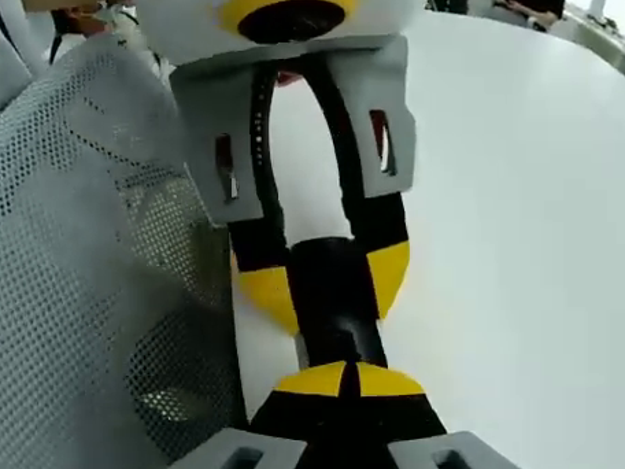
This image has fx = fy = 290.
Along the viewing direction, how far away is the point at (243, 376)? Answer in a sentence.

From where the picture was taken, the point at (243, 376) is about 151 mm away.

So how far away from us is the point at (365, 328) in this picture? Tell me briefly.

The scene depth at the point at (365, 328) is 151 mm.

Distance between the point at (511, 307) and the point at (243, 376) please
Answer in a sentence.

Measured in 3D, the distance from the point at (511, 307) to the point at (243, 376) is 171 mm.

Pick the nearer of the point at (511, 307) and the point at (374, 129). Answer in a sentence.

Of the point at (374, 129) and the point at (511, 307), the one nearer the lens is the point at (374, 129).

Estimate the distance that separates the point at (531, 95) and the point at (374, 129). Answer in a sentence.

The distance from the point at (531, 95) to the point at (374, 129) is 364 mm.

camera to the point at (531, 95) distance pls
Answer in a sentence.

The camera is separated from the point at (531, 95) by 285 mm.

In this picture, how far from the camera is the point at (517, 250)? Answer in a sentence.

From the lens, the point at (517, 250) is about 170 mm away.

Estimate the distance from the camera to the point at (562, 296). Answer in a sentence.

The distance from the camera to the point at (562, 296) is 144 mm.

